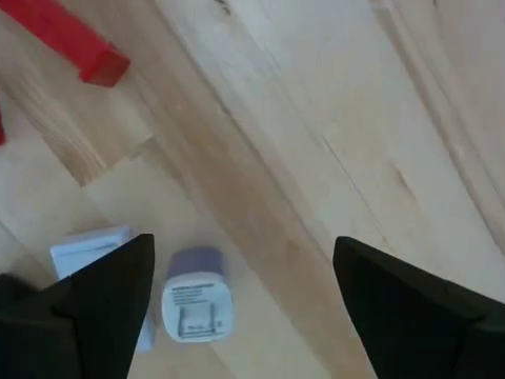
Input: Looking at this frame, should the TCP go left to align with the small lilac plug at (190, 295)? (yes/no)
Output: yes
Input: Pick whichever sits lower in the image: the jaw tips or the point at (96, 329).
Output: the point at (96, 329)
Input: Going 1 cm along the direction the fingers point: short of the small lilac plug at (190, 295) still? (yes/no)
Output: yes
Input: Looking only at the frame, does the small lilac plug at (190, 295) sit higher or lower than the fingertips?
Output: lower
